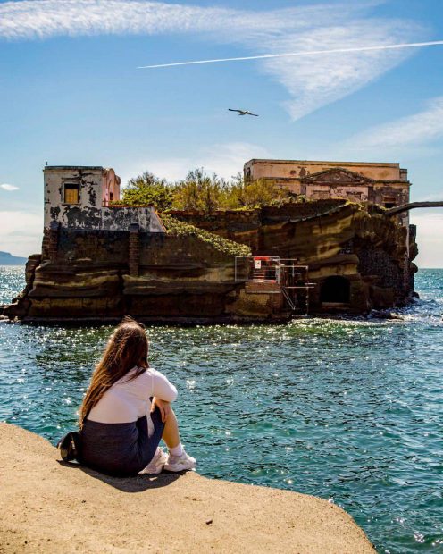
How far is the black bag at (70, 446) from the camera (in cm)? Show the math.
Endpoints: (68, 432), (68, 462)
Real size ~ 37.0 cm
Size in pixels = 462 - 432 = 30 px
Focal length ~ 600 px
Depth = focal length * real size / size in pixels = 600 * 37.0 / 30 = 740.0 cm
